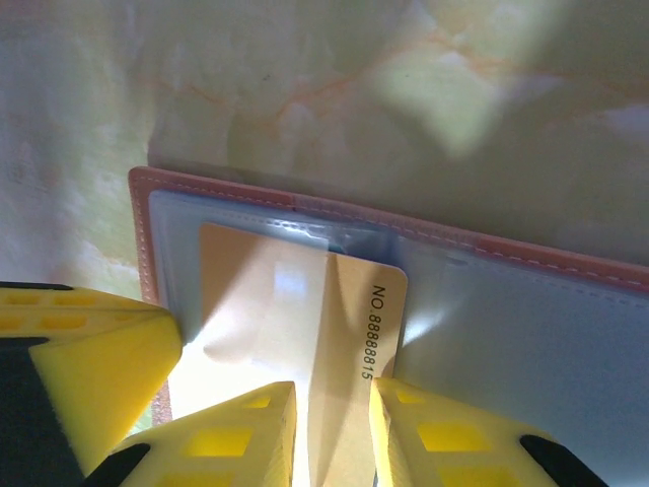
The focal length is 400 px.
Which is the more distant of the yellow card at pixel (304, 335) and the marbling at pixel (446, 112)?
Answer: yellow card
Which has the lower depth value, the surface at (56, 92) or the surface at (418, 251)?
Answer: surface at (418, 251)
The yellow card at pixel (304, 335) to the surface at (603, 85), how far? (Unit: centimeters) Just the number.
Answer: 8.2
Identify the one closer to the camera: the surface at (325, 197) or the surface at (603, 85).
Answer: surface at (603, 85)
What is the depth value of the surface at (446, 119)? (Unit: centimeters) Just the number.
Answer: 7.7
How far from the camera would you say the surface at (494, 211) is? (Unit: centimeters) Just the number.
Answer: 7.7
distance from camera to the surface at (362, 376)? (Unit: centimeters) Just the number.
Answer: 9.9
